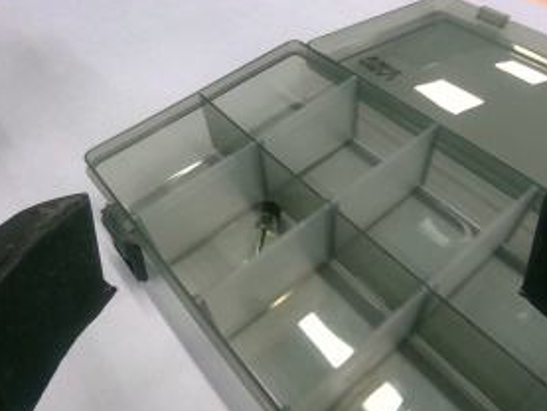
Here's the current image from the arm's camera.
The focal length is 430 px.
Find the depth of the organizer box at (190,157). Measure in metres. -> The depth is 0.238 metres.
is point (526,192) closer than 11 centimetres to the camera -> No.
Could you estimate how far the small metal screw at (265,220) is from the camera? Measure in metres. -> About 0.215 metres.
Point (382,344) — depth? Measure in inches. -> It's roughly 5.8 inches from the lens.
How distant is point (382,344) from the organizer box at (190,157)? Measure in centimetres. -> ~14.4 centimetres
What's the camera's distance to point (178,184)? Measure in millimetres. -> Its depth is about 236 millimetres.
